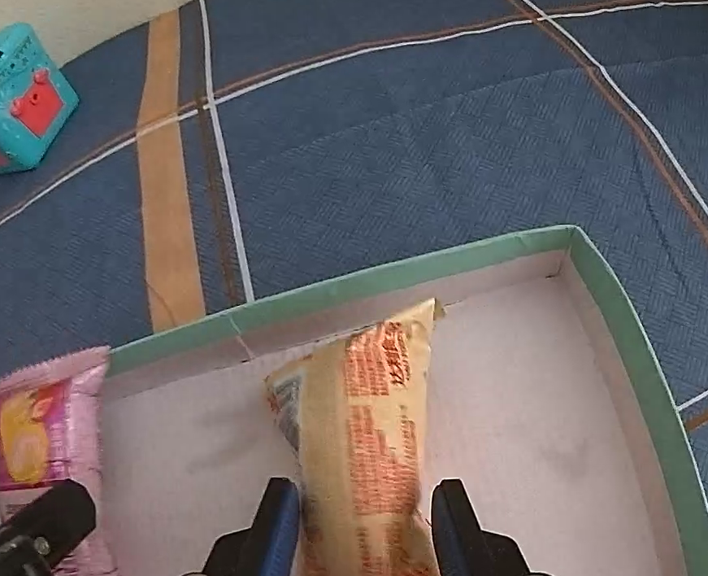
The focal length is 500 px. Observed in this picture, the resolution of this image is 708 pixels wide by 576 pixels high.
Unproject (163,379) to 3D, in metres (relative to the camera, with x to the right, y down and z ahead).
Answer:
(-0.074, 0.034, 0.183)

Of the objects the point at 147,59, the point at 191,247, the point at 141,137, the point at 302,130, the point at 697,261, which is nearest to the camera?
the point at 697,261

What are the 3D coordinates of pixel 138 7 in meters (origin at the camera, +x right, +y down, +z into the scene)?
(-0.173, -0.236, 0.337)

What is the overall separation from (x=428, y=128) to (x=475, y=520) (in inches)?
7.14

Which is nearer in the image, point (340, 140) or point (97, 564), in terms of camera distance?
point (97, 564)

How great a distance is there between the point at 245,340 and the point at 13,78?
250mm

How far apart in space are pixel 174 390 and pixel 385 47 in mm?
209

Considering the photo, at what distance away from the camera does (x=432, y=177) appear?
0.689 feet

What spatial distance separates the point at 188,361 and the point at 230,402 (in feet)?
0.072

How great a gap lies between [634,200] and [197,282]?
0.191 meters

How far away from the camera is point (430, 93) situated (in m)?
0.235

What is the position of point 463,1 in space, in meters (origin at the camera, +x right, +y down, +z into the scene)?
(0.068, -0.186, 0.277)

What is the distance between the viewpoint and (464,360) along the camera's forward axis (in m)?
0.170

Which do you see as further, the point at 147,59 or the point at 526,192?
the point at 147,59

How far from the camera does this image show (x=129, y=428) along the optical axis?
18.0 cm

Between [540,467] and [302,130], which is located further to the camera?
[302,130]

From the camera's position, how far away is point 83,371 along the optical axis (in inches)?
6.29

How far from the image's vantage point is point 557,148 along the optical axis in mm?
208

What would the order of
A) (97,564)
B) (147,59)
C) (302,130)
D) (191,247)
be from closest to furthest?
(97,564), (191,247), (302,130), (147,59)

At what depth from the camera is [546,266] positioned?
172 millimetres

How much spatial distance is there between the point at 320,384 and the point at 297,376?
1.2cm

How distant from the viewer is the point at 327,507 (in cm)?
11.3

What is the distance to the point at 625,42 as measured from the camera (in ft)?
0.792
